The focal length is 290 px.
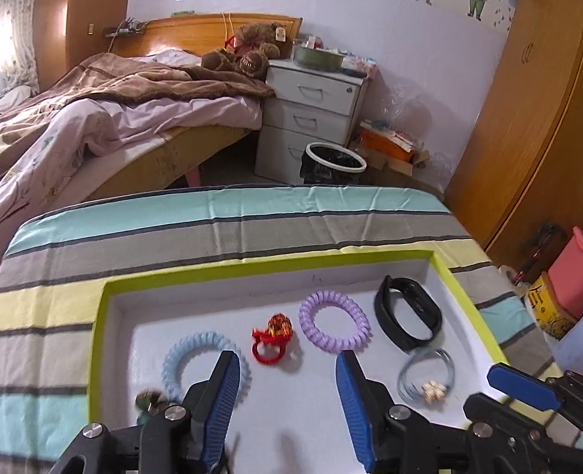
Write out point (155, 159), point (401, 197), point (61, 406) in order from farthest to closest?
1. point (155, 159)
2. point (401, 197)
3. point (61, 406)

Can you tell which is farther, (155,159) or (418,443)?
(155,159)

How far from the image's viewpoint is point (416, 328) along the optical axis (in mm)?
216

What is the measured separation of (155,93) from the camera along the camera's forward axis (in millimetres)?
763

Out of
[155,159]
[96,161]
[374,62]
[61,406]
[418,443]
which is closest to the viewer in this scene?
[418,443]

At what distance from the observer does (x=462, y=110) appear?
1.26m

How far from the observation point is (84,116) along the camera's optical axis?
47.6 centimetres

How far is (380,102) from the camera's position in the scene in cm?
136.6

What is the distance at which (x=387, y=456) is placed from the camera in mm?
56

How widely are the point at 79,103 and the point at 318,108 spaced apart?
89.7 centimetres

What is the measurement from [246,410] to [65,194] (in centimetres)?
62.1

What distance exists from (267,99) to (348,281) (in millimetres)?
1136

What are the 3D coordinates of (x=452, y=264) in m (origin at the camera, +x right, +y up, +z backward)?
(0.188, -0.025, -0.296)

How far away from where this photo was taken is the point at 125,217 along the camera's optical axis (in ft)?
0.85

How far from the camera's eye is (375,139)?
1.33 metres

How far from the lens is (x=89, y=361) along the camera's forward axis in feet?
0.39

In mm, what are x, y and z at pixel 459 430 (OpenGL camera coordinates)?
(53, -57, -61)

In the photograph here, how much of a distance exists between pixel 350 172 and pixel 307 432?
96.9 centimetres

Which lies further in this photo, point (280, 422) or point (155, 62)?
point (155, 62)

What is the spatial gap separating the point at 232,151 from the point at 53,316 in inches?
54.73

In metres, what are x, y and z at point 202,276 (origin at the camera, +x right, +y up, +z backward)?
(-0.062, -0.026, -0.191)

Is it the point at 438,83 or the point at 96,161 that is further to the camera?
the point at 438,83

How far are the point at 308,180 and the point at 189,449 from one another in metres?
1.08
